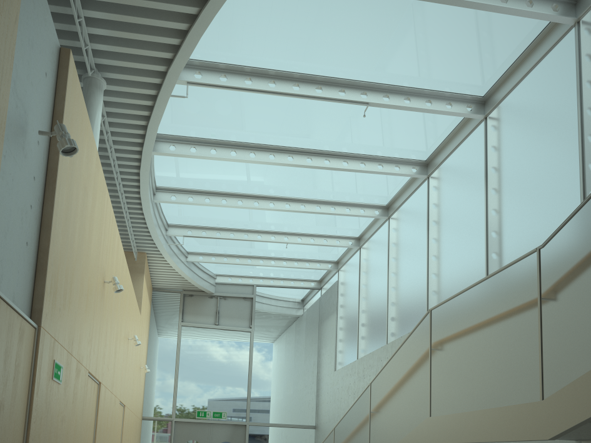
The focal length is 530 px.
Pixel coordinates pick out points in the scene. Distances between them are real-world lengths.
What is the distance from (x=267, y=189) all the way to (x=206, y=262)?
12.7 ft

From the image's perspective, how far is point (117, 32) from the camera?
5989 millimetres

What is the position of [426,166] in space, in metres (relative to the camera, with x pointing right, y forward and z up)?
(2.19, 9.58, 0.86)

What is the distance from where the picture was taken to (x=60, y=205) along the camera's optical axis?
4.08 m

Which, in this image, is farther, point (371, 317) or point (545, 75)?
point (371, 317)

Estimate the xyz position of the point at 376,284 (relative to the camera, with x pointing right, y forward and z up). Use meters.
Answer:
(1.67, 11.12, -1.27)

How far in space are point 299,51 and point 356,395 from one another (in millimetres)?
6956

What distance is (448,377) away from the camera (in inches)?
171

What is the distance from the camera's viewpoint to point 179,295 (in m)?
14.7

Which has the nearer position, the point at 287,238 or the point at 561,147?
the point at 561,147

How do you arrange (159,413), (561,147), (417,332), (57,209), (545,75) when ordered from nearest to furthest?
(57,209)
(417,332)
(561,147)
(545,75)
(159,413)

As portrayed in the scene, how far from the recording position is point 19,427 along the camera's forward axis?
312 cm

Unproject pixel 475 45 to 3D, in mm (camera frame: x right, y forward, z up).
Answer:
(2091, 7071, 1943)

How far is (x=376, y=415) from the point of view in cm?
571

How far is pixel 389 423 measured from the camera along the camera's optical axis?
17.5ft

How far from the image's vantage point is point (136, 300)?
396 inches

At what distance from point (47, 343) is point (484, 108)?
6.55 metres

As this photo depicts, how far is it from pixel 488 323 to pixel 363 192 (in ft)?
22.0

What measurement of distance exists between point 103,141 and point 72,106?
3515 mm

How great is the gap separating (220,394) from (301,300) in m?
3.58

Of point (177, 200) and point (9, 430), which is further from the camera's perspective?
point (177, 200)

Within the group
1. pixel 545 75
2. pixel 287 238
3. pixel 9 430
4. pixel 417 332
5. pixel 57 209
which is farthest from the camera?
pixel 287 238

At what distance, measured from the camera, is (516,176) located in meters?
6.91
